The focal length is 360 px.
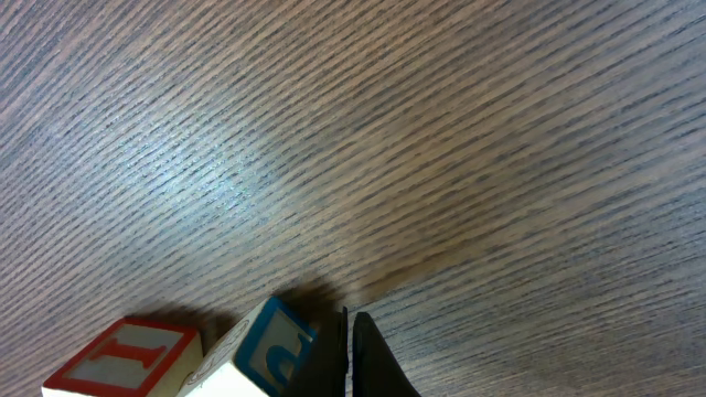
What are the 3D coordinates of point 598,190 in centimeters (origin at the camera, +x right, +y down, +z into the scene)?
(6.0, -0.2, 8.6)

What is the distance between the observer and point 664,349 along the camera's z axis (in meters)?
0.097

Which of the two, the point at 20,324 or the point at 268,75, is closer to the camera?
the point at 268,75

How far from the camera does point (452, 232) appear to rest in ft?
0.310

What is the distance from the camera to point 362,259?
0.101m

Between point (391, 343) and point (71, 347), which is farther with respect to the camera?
point (71, 347)

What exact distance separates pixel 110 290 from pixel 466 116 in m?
0.122

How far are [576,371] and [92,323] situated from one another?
0.157 metres

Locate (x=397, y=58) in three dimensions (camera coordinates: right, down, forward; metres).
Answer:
(0.011, -0.032, 0.083)

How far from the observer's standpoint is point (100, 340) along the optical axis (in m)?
0.109

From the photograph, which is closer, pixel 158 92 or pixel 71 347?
pixel 158 92

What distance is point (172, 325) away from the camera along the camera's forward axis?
0.117 meters

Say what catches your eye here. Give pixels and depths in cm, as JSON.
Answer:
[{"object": "blue-lettered cube", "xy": [270, 335], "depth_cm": 9.6}]

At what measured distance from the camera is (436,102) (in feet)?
0.279

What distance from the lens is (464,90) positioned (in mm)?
83

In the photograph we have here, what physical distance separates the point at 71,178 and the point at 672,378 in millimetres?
182

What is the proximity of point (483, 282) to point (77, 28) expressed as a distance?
12.6cm

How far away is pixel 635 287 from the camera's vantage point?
0.092 metres
